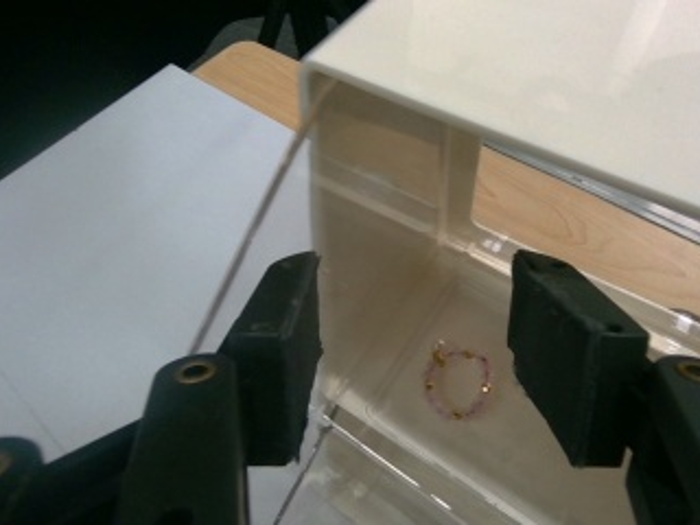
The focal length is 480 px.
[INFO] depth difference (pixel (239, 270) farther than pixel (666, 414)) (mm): 308
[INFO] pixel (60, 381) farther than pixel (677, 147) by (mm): 269
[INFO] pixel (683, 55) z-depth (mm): 79
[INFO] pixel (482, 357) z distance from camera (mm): 172
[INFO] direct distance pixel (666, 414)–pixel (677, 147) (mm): 38
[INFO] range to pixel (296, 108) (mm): 486
